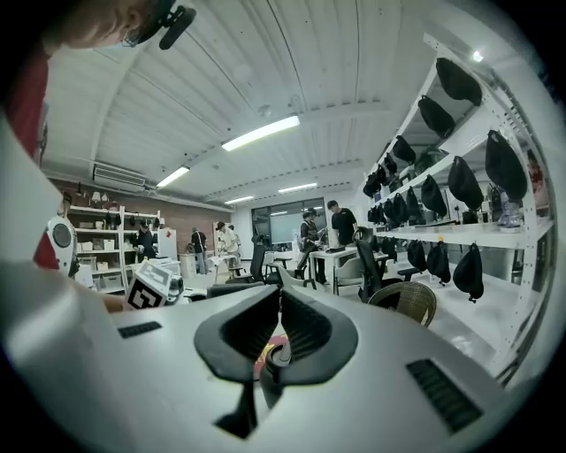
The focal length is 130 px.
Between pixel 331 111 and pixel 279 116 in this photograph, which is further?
pixel 279 116

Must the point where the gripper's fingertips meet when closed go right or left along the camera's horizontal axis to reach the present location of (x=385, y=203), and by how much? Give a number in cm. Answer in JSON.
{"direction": "right", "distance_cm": 113.9}

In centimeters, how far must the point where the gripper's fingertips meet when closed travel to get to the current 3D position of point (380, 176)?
171.3

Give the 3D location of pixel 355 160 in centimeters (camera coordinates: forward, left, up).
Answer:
(317.5, -196.8, 163.7)

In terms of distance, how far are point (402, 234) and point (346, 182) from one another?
370.6 cm

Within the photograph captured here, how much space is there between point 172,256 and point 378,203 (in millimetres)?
4768

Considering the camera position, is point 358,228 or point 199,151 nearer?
point 358,228

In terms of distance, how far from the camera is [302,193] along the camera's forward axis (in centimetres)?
447.5

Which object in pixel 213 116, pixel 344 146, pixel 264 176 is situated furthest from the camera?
pixel 264 176

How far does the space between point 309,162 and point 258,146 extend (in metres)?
1.407

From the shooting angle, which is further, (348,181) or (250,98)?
(348,181)

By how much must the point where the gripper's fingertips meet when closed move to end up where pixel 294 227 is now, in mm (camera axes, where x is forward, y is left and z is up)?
(4451, -435, -186)

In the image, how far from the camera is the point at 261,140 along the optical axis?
2.270 meters

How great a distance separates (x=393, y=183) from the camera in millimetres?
1355

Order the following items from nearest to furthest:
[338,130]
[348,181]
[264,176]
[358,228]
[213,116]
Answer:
1. [358,228]
2. [213,116]
3. [338,130]
4. [264,176]
5. [348,181]

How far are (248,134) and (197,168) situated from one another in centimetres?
203.0

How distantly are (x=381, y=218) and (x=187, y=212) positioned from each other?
5.310 meters

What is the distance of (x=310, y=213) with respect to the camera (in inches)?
102.25

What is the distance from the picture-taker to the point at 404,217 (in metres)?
0.931

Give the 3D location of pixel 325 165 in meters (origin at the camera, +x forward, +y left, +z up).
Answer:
(3.418, -1.169, 1.539)

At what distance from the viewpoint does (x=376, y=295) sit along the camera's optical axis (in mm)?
899

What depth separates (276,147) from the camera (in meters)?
2.533

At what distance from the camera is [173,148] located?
6.370ft

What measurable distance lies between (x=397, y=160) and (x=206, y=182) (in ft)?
14.341

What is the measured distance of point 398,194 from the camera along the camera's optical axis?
999mm

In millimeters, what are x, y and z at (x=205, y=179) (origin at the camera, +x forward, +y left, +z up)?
(3412, 2197, 1193)

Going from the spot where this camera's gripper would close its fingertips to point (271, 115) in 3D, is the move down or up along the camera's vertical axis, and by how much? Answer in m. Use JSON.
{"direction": "up", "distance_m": 1.649}
